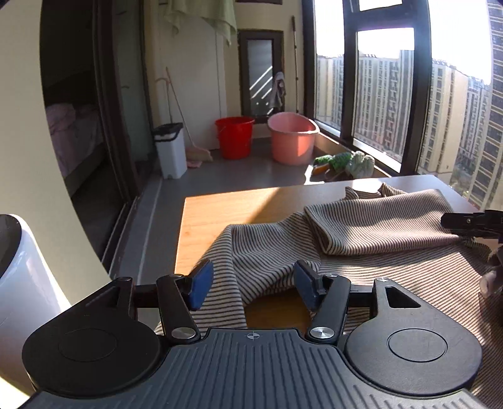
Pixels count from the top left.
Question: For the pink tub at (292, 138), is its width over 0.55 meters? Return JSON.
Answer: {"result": false}

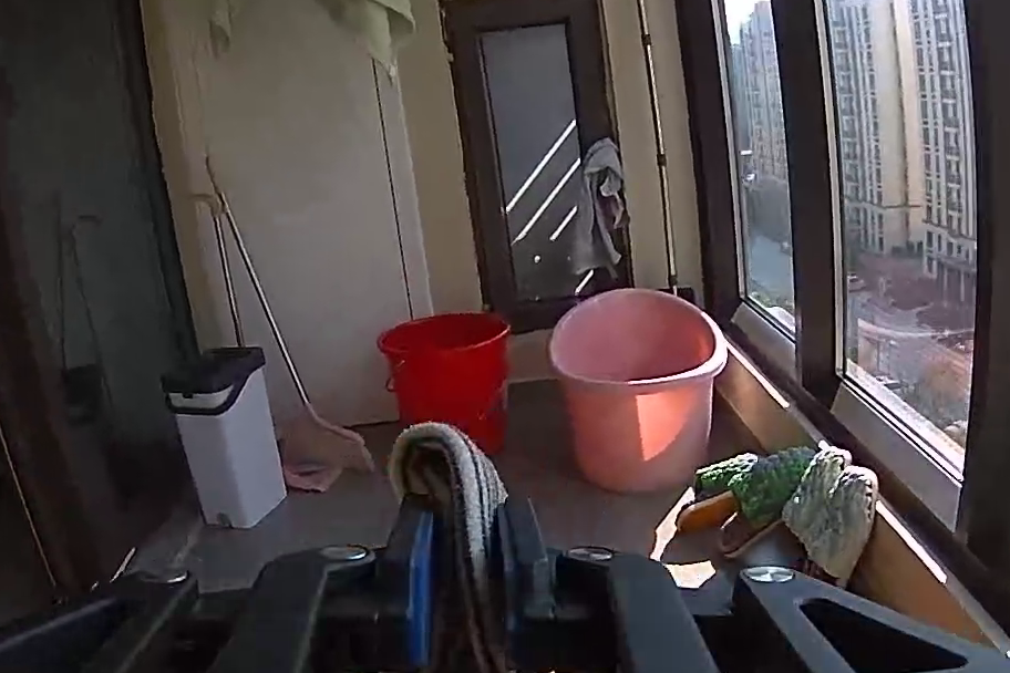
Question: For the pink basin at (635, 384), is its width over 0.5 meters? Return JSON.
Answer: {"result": false}

